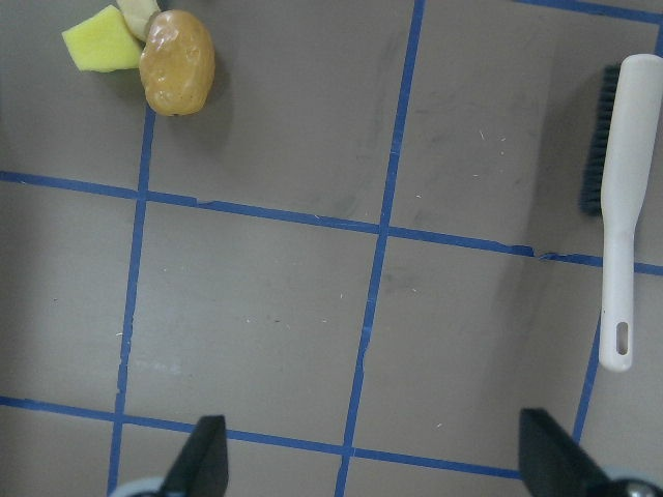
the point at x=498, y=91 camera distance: 463 mm
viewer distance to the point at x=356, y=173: 475 mm
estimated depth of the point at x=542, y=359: 498 mm
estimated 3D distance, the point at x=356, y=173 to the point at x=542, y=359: 272 mm
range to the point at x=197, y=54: 419 mm
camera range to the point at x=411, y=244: 484 mm
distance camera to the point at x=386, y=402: 505 mm
